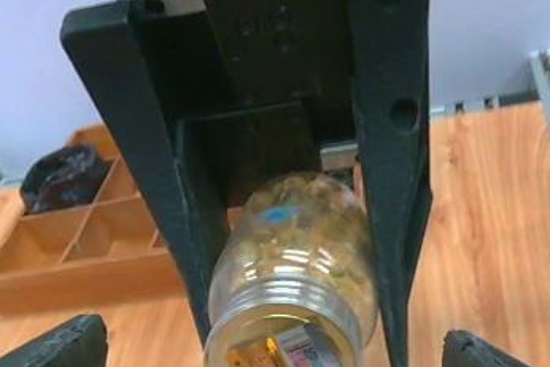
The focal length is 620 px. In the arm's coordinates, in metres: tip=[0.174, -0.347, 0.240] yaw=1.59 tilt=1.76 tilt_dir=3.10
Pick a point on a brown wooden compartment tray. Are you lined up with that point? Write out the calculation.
Brown wooden compartment tray: at (115, 269)
Going straight down, the gripper lands at: (273, 337)
Error right in the picture ~ -0.201 m
Error up in the picture ~ 0.288 m
Picture right, in the arm's axes = (cos(yaw), sin(yaw)) = (cos(1.59), sin(1.59)) = (-0.019, 1.000)
Picture up, in the arm's axes = (-sin(yaw), cos(yaw)) = (-1.000, -0.019)
Move = error right * picture right + error up * picture up = -0.201 * (-0.019, 1.000) + 0.288 * (-1.000, -0.019) = (-0.284, -0.206) m
Goal = tip + move = (0.174, -0.347) + (-0.284, -0.206) = (-0.110, -0.553) m
Length of the move = sqrt((-0.284)**2 + (-0.206)**2) = 0.351 m
Lined up (within 0.02 m)? 0.351 >= 0.02, so no
